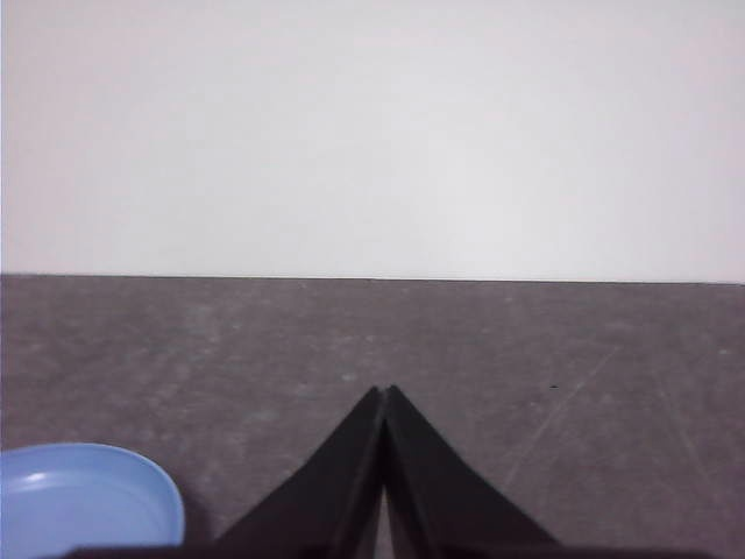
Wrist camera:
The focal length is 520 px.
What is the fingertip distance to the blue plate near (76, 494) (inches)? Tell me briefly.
Roughly 12.5 inches.
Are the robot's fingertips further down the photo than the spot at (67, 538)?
No.
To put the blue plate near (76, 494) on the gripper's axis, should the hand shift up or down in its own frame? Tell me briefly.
The gripper should go down.
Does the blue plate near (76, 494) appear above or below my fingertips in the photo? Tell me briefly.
In the photo, the blue plate near (76, 494) is below the fingertips.
